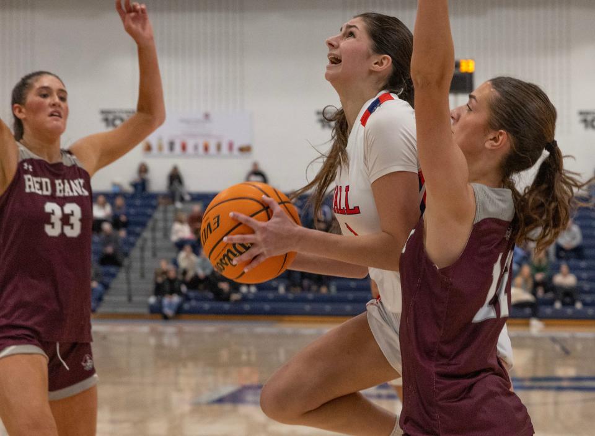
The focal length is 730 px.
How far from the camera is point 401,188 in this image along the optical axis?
2463 mm

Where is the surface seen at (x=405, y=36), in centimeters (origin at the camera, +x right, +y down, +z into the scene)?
(42, -71, 285)

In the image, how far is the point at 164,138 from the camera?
19125 millimetres

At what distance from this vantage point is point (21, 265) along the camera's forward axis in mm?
3156

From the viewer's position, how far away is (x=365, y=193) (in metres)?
2.67

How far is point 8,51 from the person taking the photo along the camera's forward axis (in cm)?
1964

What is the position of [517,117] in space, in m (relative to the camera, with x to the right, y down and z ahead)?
(0.68, -0.31, 2.25)

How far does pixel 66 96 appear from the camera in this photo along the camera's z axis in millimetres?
3570

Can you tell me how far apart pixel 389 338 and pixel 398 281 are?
0.84 feet

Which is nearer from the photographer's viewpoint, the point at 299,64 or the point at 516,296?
the point at 516,296

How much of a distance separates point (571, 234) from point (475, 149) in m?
13.8

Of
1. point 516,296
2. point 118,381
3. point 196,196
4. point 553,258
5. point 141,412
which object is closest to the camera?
point 141,412

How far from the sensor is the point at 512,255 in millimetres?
2365

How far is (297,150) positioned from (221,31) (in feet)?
12.4

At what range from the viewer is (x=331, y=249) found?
94.7 inches

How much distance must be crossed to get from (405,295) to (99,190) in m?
17.8

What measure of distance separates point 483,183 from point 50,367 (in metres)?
2.03

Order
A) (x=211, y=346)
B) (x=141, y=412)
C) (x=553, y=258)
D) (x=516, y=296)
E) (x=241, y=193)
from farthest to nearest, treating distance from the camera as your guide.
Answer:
1. (x=553, y=258)
2. (x=516, y=296)
3. (x=211, y=346)
4. (x=141, y=412)
5. (x=241, y=193)

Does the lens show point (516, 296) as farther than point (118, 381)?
Yes

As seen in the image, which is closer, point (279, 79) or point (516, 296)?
point (516, 296)

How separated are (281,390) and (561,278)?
11.9m

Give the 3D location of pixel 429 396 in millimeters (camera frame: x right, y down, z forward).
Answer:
(389, 525, 2146)

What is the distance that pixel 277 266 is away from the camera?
2.64m
